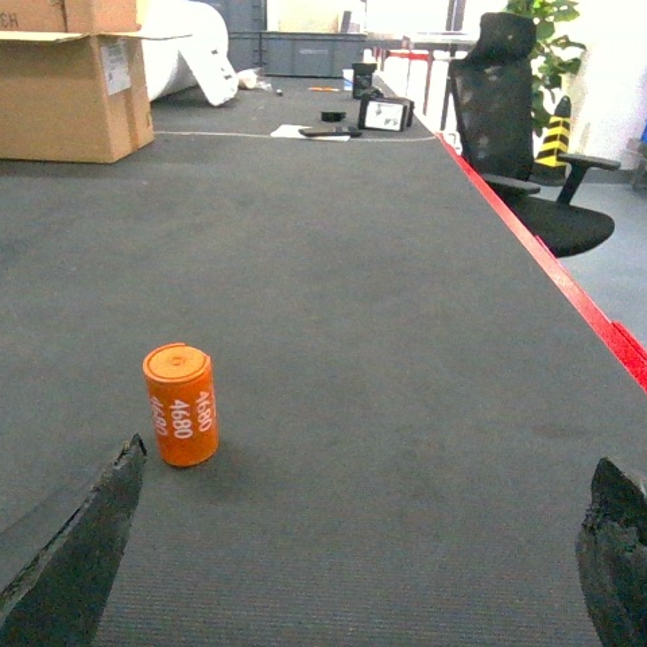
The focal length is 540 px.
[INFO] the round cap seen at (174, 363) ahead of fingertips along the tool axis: 23.3 centimeters.
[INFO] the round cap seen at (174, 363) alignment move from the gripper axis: Left by 9.8 centimeters / down by 13.2 centimeters.
